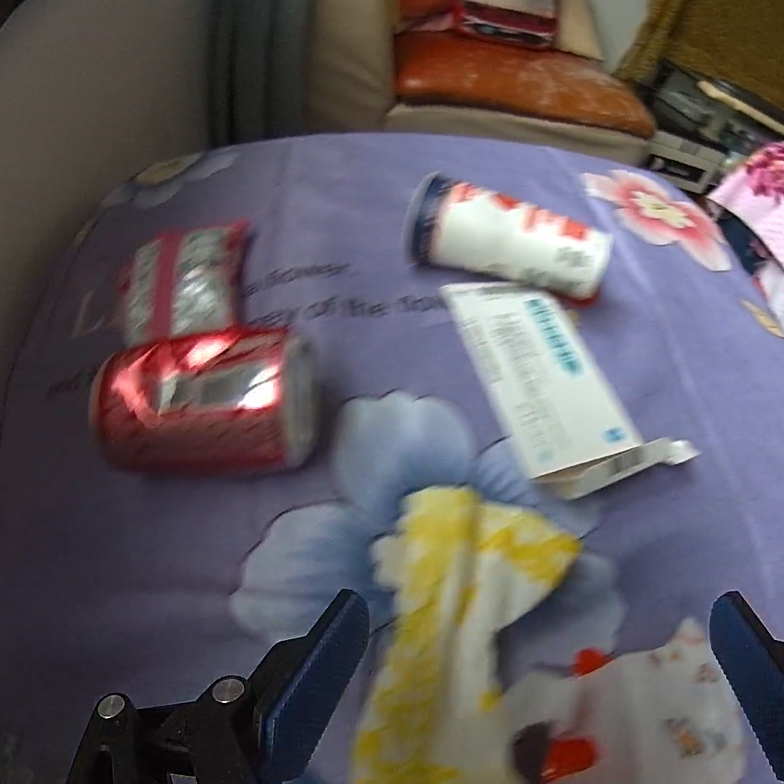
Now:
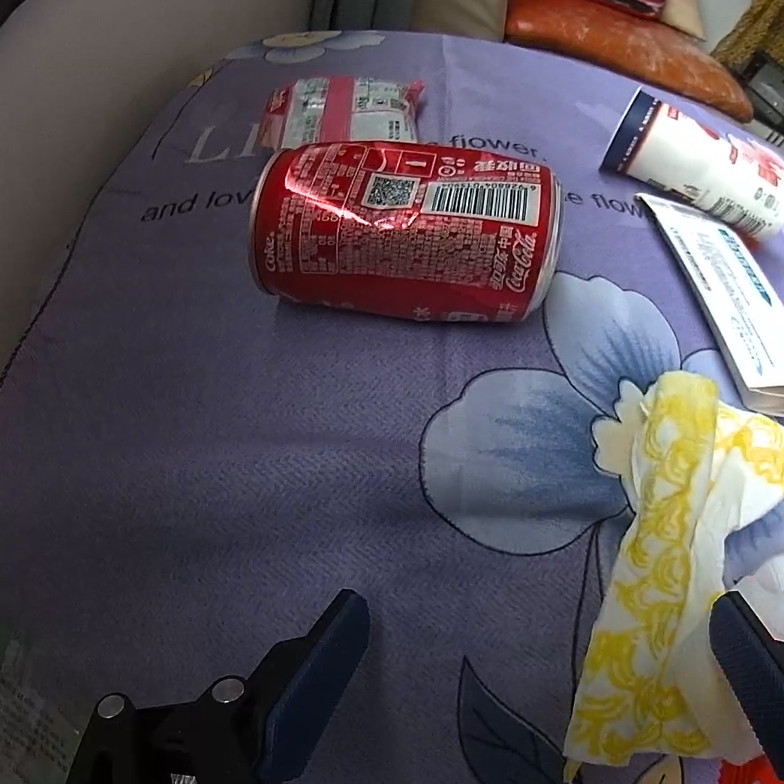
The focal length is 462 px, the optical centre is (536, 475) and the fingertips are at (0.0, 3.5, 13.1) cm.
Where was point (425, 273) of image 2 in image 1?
[208, 454]
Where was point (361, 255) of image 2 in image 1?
[166, 447]
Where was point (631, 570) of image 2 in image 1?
[390, 675]
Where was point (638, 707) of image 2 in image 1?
out of view
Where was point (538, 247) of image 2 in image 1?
[273, 422]
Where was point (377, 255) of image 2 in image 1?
[175, 446]
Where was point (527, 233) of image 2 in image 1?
[260, 414]
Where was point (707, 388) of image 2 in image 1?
[459, 499]
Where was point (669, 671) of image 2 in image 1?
[428, 757]
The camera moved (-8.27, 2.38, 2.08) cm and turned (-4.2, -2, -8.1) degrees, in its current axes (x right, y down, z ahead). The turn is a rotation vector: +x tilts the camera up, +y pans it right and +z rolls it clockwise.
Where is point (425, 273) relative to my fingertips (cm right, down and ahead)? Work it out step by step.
Same point in image 1: (208, 454)
Lens distortion: too large to triangulate
Depth ≈ 12.3 cm
Right of the camera ≈ -3.2 cm
Down from the camera ≈ -5.9 cm
Offset = (right, down, depth) − fingertips = (-3.2, -5.9, 12.3) − (0.0, 3.5, 13.1) = (-3.2, -9.4, -0.8) cm
Between the fingers? no
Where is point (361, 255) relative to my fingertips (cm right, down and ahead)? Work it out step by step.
Same point in image 1: (166, 447)
Lens distortion: too large to triangulate
Depth ≈ 11.5 cm
Right of the camera ≈ -5.0 cm
Down from the camera ≈ -6.3 cm
Offset = (right, down, depth) − fingertips = (-5.0, -6.3, 11.5) − (0.0, 3.5, 13.1) = (-5.0, -9.8, -1.6) cm
Between the fingers? no
